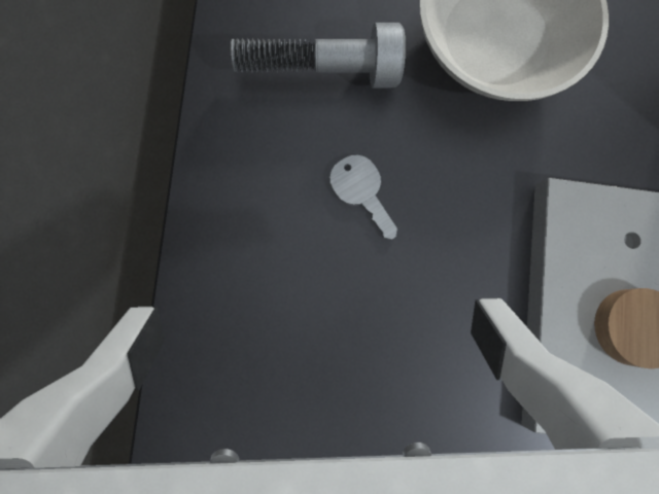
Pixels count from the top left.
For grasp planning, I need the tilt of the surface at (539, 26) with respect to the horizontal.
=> 0 deg
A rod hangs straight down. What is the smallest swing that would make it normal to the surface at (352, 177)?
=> 0 deg
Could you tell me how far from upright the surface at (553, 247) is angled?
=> 90 deg
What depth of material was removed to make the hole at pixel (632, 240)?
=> 0.5 centimeters
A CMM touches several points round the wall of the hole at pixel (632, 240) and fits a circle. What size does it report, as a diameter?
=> 0.9 centimeters
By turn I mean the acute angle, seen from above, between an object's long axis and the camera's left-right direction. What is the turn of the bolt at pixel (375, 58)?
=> 1 deg
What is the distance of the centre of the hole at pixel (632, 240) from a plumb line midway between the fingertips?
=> 16.0 centimeters
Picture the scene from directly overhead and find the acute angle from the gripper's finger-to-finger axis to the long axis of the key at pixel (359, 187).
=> 59 deg
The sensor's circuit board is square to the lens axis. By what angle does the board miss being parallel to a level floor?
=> 9 deg
